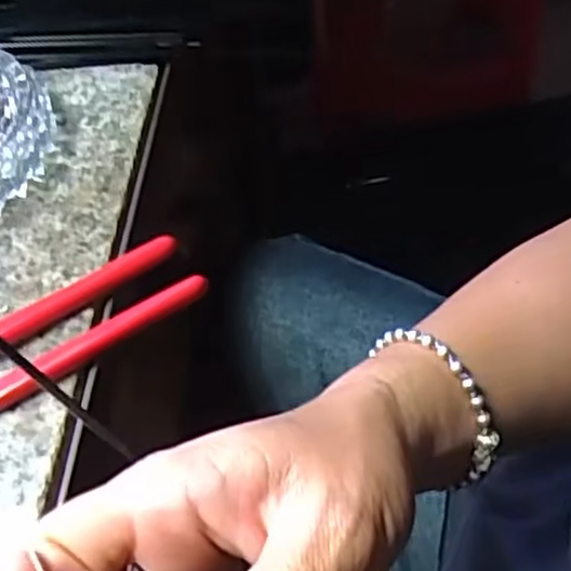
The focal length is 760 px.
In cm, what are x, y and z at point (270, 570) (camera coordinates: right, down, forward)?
(-0.4, 6.6, 17.5)

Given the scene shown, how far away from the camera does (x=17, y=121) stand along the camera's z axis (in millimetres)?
394

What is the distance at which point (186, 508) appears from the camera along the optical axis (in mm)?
184

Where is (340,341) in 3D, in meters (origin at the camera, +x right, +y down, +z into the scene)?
(0.035, 0.036, 0.497)

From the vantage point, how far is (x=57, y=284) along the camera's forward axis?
0.36 metres

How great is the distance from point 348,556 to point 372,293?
0.34 meters

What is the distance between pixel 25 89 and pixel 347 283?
0.24 metres

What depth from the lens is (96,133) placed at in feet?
1.36

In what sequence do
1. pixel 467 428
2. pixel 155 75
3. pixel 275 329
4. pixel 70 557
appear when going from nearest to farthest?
pixel 70 557, pixel 467 428, pixel 155 75, pixel 275 329

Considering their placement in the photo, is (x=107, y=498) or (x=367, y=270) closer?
(x=107, y=498)

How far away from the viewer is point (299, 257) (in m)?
0.55

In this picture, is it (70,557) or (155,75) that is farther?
(155,75)

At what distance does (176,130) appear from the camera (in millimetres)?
1193

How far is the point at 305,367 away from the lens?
0.50 metres

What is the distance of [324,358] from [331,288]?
0.165 ft

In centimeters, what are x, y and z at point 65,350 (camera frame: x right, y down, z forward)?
(-9.7, 2.9, 32.8)

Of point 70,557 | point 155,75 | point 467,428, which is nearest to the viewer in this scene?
point 70,557

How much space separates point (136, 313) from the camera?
333 mm

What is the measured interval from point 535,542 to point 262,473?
0.743 ft

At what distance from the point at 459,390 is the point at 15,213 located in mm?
243

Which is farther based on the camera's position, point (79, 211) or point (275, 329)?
point (275, 329)

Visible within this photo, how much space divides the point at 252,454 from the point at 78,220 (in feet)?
0.74

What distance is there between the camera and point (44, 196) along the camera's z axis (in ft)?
1.28
